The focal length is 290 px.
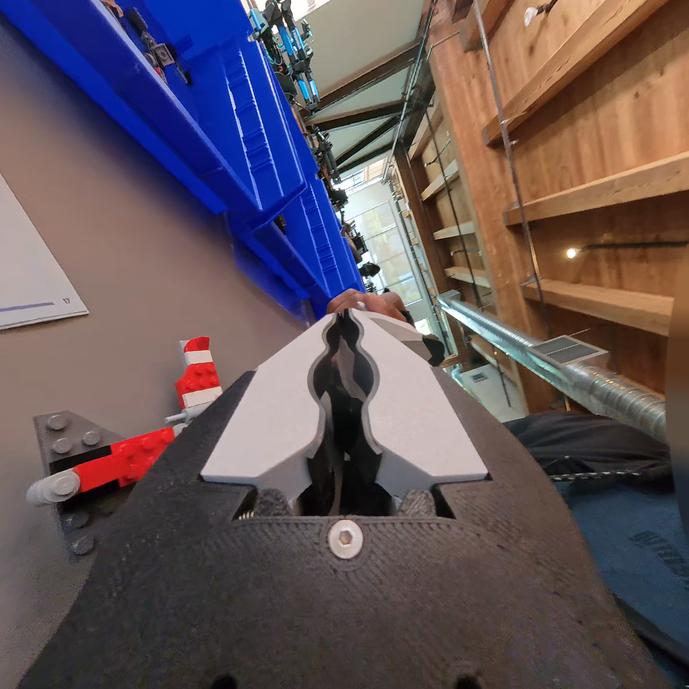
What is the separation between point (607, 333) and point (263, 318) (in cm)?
481.6

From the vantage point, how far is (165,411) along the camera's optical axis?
16.4cm

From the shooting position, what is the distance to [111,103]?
197mm

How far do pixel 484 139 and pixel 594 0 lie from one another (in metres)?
1.806

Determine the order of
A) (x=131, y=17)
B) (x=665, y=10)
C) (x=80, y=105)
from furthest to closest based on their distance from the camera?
(x=665, y=10), (x=131, y=17), (x=80, y=105)

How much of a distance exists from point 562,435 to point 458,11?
579.1 centimetres

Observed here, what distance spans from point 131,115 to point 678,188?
129.99 inches

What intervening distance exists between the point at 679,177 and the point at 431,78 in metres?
4.544

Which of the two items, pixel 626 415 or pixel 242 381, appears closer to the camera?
pixel 242 381

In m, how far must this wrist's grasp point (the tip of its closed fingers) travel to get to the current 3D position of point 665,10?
3.763

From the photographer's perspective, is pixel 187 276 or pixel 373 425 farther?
pixel 187 276

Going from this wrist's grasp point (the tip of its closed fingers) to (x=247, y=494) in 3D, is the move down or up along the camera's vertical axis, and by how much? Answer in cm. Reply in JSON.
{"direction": "down", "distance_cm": 4.8}

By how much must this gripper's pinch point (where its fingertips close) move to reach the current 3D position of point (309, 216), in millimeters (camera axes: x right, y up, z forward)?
(-67, 228, 400)

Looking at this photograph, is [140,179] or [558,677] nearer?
[558,677]

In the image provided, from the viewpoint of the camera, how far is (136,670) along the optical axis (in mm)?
38

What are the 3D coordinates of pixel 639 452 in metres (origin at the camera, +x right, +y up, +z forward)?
(0.288, -0.106, 0.282)

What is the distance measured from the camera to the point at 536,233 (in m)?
4.306

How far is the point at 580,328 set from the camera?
159.42 inches

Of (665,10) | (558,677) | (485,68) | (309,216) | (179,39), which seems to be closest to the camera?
(558,677)

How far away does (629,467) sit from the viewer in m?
0.269

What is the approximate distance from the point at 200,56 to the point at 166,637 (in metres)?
0.566

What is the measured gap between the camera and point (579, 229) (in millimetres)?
3542

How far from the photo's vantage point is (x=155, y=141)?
0.735ft

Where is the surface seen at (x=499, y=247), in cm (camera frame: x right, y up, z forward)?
(254.1, 158.3, 473.3)

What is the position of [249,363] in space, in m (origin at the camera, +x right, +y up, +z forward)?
(-0.089, -0.018, 0.270)

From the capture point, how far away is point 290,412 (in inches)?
3.15

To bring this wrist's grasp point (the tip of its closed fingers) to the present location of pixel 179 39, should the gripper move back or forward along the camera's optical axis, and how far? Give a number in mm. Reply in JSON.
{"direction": "forward", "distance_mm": 212}
